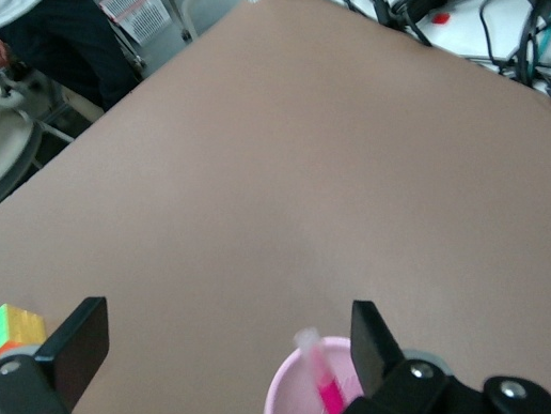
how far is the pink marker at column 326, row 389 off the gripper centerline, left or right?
5.6 centimetres to the right
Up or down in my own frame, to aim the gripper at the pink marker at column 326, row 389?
down
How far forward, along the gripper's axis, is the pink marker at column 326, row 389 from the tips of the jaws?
roughly 9.7 centimetres
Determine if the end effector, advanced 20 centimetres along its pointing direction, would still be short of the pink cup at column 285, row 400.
nope
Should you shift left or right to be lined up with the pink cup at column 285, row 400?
right
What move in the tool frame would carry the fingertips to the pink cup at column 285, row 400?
3.0 centimetres to the right, then 10.7 centimetres down, then 10.8 centimetres forward
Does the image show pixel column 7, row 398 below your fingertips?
yep
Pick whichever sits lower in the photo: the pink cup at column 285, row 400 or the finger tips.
the pink cup at column 285, row 400
